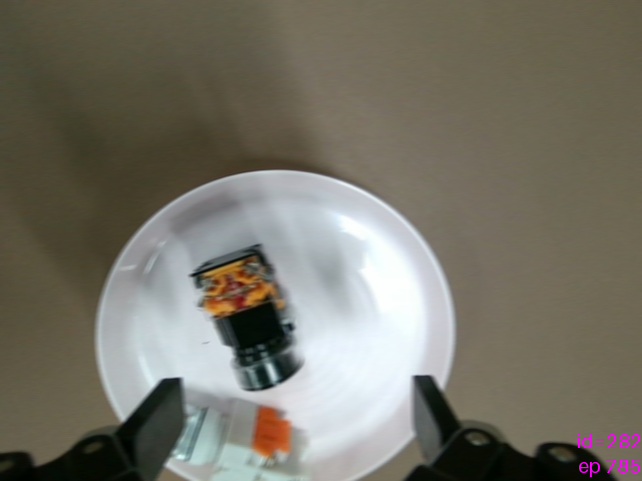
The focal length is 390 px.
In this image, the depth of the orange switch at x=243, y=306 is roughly 7.1 inches.
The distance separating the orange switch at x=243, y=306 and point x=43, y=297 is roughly 4.3 inches.
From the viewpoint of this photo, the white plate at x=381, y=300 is 8.3 inches away.
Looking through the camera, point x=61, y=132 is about 7.2 inches away.
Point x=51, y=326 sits 8.0 inches from the camera.
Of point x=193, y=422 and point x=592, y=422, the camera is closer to point x=193, y=422.
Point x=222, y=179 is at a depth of 7.1 inches.
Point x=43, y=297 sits 7.8 inches from the camera.
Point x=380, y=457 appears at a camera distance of 8.8 inches.
